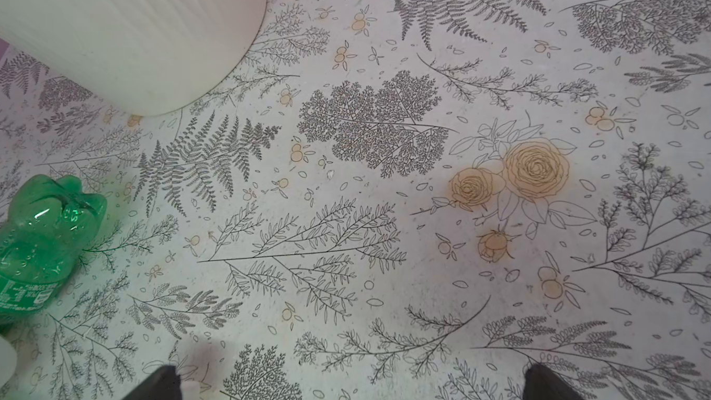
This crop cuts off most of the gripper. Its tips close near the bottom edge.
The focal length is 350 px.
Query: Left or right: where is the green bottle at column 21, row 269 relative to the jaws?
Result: Left.
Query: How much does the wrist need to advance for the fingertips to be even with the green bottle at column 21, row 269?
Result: About 6.3 inches.
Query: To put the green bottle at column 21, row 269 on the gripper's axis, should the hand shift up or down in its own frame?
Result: Down.
